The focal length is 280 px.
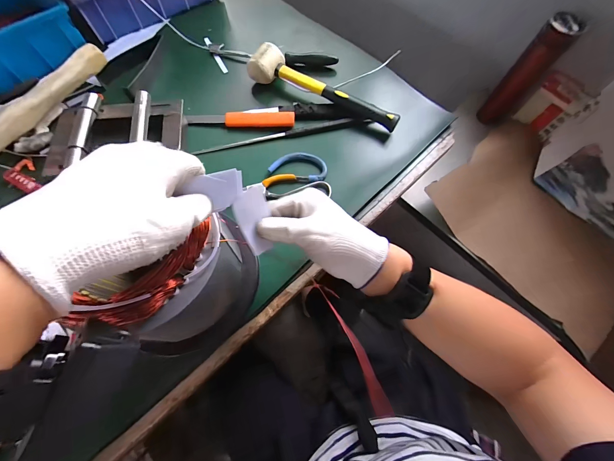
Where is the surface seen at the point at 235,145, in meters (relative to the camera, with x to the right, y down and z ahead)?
(-0.121, -0.143, 0.473)

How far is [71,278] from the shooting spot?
11.9 cm

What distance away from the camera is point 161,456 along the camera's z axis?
2.717 ft

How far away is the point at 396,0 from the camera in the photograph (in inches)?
33.08

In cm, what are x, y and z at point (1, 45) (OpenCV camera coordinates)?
(-52.5, -31.8, 47.9)

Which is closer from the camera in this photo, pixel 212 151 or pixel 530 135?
pixel 212 151

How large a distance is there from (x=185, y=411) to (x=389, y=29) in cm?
137.7

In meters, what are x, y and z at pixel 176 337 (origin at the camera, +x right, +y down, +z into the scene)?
(-0.140, 0.114, 0.303)

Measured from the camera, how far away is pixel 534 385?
0.791 feet

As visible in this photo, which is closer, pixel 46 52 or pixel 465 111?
pixel 46 52

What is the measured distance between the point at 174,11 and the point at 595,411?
0.879m

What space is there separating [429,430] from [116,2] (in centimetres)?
89.5

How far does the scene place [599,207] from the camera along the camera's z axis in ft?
2.035

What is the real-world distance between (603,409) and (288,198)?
0.978 ft

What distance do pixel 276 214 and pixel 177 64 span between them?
50.5cm

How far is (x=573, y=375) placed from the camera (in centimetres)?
23.7

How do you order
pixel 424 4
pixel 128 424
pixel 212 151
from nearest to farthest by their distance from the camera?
1. pixel 128 424
2. pixel 212 151
3. pixel 424 4

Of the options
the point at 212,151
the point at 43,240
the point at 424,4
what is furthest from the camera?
the point at 424,4

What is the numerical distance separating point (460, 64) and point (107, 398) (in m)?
0.991

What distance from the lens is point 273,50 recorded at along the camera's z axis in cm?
49.9

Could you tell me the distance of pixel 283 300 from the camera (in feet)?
1.269

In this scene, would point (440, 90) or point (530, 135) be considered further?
point (440, 90)

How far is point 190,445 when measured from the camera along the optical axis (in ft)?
2.790
